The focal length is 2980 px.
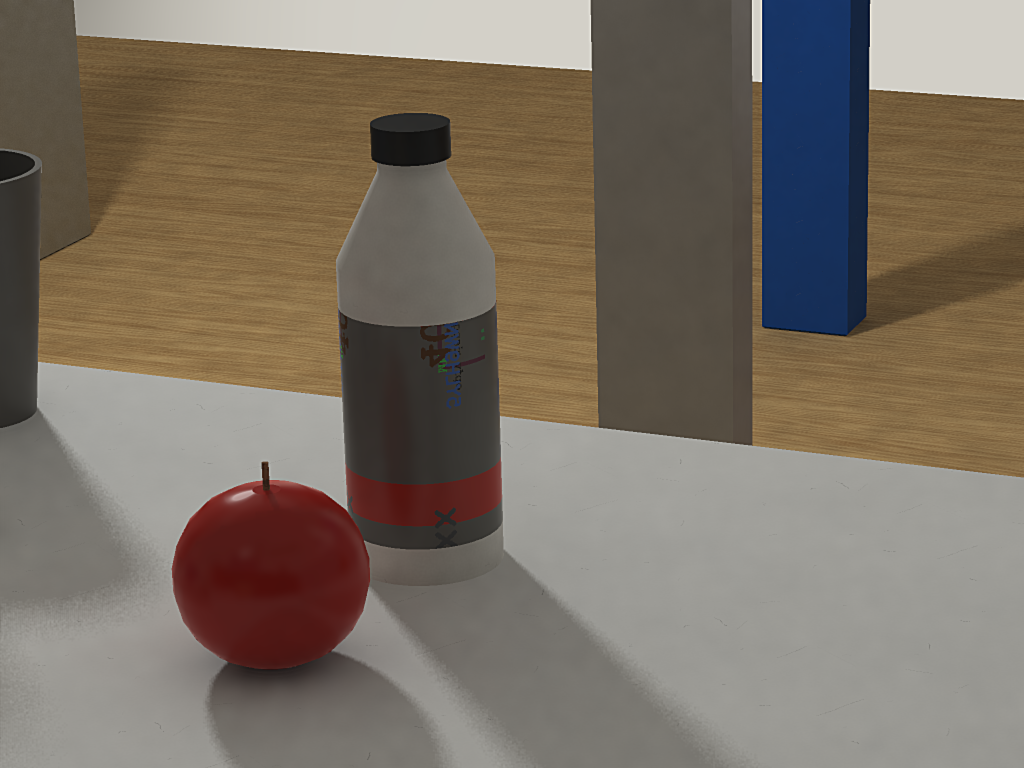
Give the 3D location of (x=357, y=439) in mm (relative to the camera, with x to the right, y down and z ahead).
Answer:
(-59, 21, 1128)

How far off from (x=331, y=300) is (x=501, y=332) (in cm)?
31.9

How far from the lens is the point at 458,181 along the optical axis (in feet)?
17.13

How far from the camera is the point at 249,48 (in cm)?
631.1

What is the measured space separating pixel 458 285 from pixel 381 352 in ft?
0.13

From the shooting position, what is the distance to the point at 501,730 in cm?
101.2

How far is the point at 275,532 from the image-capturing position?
3.394 ft

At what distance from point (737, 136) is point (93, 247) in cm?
212.6

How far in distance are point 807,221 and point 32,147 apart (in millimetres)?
1288

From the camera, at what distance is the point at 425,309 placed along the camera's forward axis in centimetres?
110.0

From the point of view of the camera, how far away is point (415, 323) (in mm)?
1101

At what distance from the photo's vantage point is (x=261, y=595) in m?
1.03

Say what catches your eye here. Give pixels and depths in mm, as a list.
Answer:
- bottle [420,366]: 1107 mm

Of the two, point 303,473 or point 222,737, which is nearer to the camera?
point 222,737

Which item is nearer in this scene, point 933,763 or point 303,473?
point 933,763

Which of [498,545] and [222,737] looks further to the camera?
[498,545]

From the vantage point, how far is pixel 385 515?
113.0 centimetres

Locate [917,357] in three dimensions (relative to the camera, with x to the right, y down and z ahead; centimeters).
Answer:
(57.6, -3.8, 422.7)
